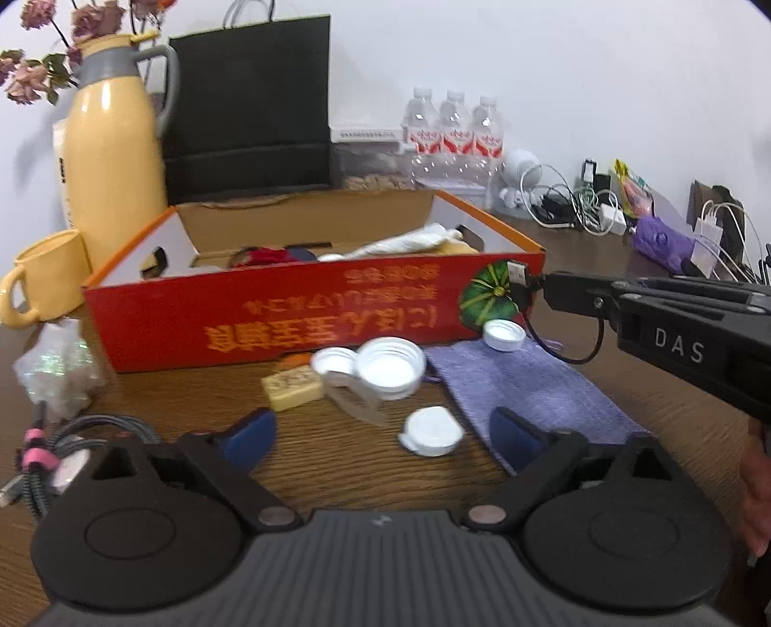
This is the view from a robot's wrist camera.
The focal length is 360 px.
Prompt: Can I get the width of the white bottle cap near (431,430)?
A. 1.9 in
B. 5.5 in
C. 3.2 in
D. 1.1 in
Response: D. 1.1 in

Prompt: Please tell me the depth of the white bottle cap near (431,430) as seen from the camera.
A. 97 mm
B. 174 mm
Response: B. 174 mm

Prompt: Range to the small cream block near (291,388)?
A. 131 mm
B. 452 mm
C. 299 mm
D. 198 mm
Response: D. 198 mm

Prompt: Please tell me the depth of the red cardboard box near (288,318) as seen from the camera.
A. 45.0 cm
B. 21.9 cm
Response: B. 21.9 cm

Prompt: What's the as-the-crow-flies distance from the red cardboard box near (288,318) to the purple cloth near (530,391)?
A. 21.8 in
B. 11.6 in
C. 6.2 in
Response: C. 6.2 in

